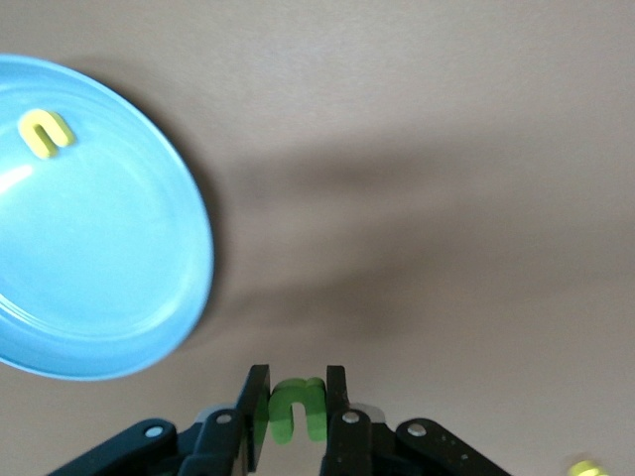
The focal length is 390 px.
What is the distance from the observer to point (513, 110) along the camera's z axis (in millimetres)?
216

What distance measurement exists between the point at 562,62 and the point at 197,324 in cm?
27.4

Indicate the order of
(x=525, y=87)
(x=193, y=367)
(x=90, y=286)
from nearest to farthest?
(x=525, y=87)
(x=90, y=286)
(x=193, y=367)

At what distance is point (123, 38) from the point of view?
0.210m

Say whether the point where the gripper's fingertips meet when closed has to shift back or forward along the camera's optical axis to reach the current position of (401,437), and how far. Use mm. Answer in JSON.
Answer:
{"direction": "back", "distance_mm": 58}

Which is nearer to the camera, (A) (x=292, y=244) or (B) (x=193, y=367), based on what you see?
(A) (x=292, y=244)

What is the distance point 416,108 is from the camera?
218 mm

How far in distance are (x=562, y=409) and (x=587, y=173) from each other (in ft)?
0.571

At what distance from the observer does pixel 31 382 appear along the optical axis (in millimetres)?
288

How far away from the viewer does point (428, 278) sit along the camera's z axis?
0.251m

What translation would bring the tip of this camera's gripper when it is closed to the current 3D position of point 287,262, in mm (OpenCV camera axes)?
(-11, -49, 86)

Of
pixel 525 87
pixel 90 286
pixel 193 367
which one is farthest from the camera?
pixel 193 367

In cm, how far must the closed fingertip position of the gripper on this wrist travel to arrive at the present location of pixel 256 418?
3.5

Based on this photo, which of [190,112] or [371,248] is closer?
[190,112]

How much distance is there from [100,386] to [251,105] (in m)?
0.236

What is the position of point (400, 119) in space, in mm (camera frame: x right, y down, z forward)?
(46, -71, 220)

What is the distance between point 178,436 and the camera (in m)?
0.113

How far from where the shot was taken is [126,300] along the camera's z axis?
0.840 ft

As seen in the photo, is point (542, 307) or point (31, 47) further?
point (542, 307)

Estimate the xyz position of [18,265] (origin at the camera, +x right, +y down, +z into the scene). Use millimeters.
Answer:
(-198, 15, 250)

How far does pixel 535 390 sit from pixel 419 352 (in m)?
0.092

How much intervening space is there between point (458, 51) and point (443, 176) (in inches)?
2.68

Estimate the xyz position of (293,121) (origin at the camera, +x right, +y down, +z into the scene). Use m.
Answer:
(-0.016, -0.070, 0.222)

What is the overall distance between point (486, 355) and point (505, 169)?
0.130 m

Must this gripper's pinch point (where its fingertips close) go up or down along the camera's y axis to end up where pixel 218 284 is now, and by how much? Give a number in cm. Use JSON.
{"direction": "up", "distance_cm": 3.4}

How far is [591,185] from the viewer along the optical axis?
229 mm

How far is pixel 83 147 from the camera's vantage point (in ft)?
0.738
